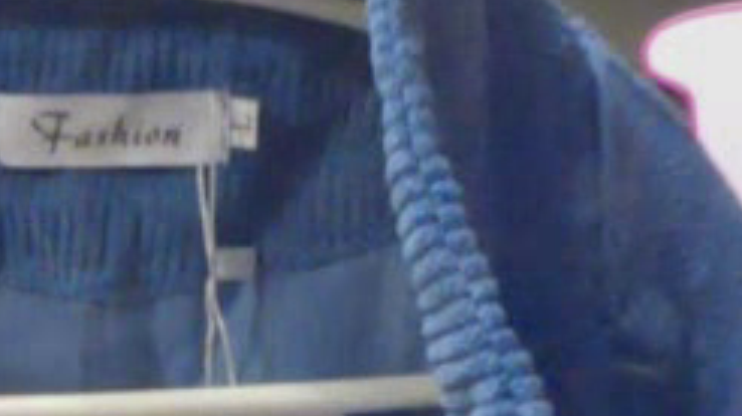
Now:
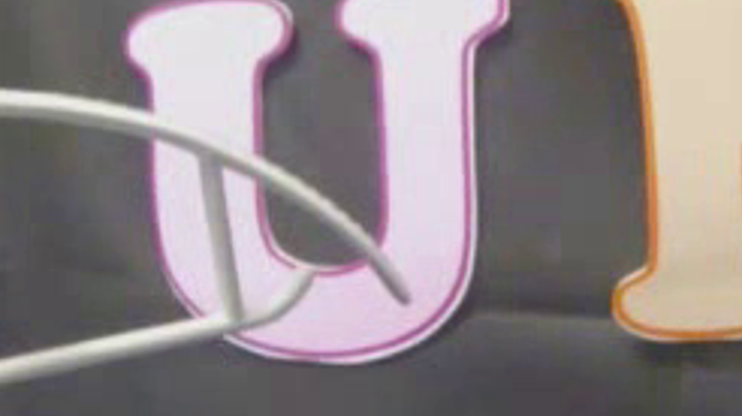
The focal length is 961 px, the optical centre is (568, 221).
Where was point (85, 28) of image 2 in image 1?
hidden
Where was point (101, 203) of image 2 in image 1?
hidden
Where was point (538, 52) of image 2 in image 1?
out of view
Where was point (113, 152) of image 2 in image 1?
hidden
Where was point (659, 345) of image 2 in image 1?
out of view
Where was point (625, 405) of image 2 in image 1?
out of view
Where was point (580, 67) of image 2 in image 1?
out of view
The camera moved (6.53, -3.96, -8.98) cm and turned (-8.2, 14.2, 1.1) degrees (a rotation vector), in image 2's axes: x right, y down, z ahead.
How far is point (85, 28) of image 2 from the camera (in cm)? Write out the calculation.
Same point in image 1: hidden, so can't triangulate
Depth ≈ 70.7 cm
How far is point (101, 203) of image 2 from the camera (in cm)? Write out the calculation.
Same point in image 1: hidden, so can't triangulate
Depth ≈ 68.2 cm
